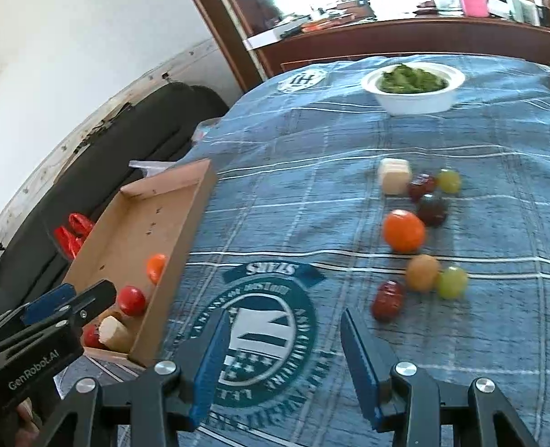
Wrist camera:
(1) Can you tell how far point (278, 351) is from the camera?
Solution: 18.7 cm
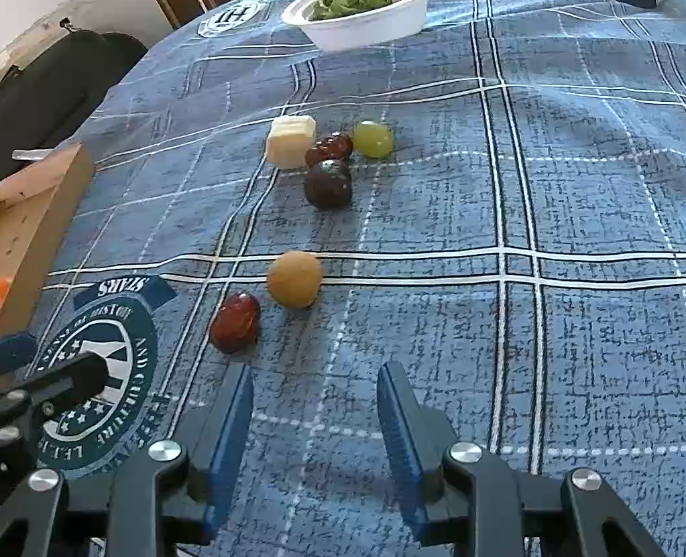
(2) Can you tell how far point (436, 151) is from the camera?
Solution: 22.8 cm
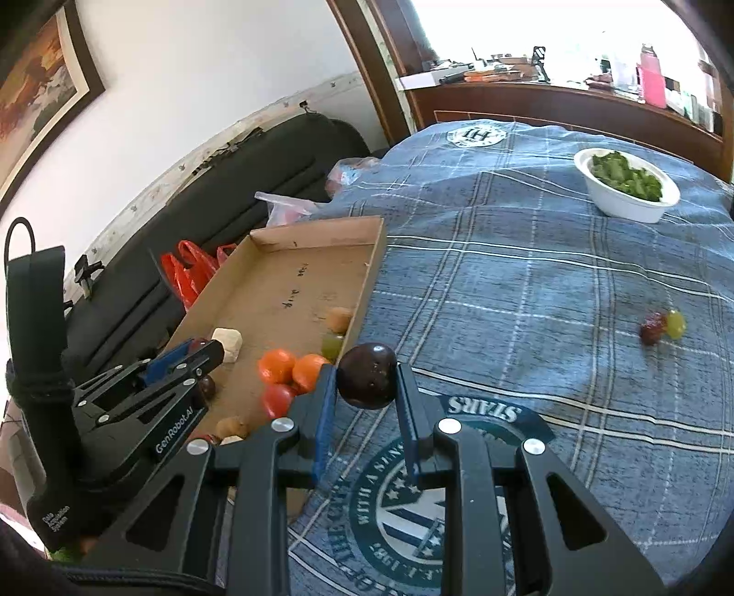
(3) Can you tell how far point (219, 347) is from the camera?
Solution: 18.2 cm
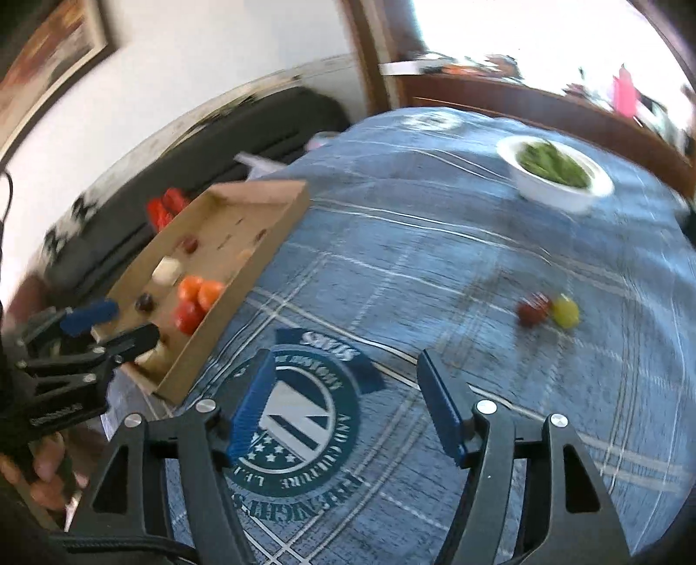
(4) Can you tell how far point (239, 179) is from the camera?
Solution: 102.3 cm
